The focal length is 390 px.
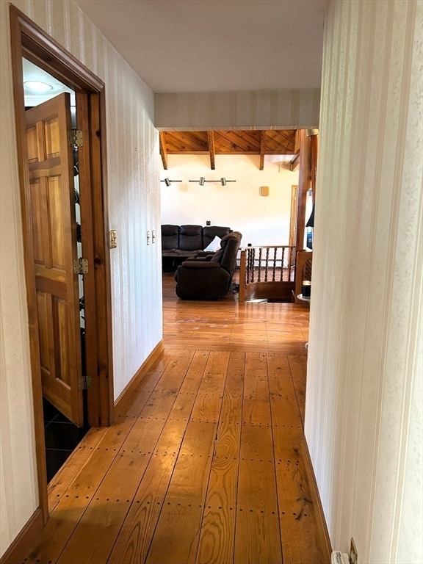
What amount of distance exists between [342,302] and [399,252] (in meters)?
0.55

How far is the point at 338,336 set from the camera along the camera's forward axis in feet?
4.78

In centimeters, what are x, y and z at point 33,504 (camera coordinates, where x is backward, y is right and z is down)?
(-157, -72, 90)

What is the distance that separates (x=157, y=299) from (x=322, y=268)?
7.05ft

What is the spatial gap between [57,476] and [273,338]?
110 inches

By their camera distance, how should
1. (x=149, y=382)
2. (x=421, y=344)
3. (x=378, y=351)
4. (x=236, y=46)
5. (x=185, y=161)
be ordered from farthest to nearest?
1. (x=185, y=161)
2. (x=149, y=382)
3. (x=236, y=46)
4. (x=378, y=351)
5. (x=421, y=344)

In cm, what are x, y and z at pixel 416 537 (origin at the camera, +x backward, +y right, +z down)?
(-76, 40, 50)

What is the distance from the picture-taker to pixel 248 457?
215 centimetres

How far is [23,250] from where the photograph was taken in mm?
1468

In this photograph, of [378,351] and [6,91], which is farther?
[6,91]

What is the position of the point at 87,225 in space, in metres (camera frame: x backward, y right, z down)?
(-2.31, -0.74, -0.33)

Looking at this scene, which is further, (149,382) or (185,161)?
(185,161)

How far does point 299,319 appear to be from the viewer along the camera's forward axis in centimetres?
513

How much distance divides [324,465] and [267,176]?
951 cm

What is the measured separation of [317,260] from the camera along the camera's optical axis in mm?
2004

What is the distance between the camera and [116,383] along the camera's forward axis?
2.59 m

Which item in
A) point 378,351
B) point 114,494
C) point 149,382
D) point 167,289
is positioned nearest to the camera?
point 378,351

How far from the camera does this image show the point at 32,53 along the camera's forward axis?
1658 mm

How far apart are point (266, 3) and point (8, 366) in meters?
1.97

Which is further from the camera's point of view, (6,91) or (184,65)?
(184,65)

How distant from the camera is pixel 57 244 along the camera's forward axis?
2398 mm

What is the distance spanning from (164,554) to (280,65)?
289cm

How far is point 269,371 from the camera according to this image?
3383 mm
